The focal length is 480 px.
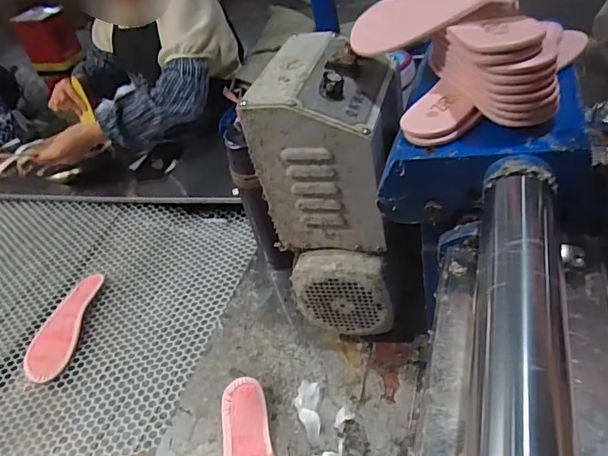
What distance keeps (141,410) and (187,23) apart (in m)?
0.830

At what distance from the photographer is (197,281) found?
3.072 feet

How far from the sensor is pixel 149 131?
1100 millimetres

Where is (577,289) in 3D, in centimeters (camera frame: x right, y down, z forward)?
(21.3, 4.8, 36.2)

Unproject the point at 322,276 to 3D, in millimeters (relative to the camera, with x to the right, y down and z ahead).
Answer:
(23, 60, 601)

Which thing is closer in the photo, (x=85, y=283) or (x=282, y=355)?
(x=282, y=355)

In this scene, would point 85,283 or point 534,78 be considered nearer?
point 534,78

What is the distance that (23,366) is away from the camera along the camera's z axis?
85.4 cm

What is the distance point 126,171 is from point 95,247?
0.253 metres

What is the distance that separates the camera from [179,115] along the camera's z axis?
108.3 cm

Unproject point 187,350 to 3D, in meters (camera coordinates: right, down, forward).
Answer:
(-0.191, 0.201, 0.812)

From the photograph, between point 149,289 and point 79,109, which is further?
point 79,109

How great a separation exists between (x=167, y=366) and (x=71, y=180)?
0.665m

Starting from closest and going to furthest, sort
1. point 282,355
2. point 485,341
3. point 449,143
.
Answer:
point 485,341 < point 449,143 < point 282,355

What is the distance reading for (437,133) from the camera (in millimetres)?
416

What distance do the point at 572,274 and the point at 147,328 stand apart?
0.708 m

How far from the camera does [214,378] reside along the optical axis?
70.8 cm

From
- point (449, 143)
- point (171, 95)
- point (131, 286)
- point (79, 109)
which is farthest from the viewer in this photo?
point (79, 109)

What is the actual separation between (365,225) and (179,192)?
3.369 ft

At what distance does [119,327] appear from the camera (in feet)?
2.903

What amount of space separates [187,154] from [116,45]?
1.100 feet

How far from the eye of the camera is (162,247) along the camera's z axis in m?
1.037

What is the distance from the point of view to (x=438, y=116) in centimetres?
42.3
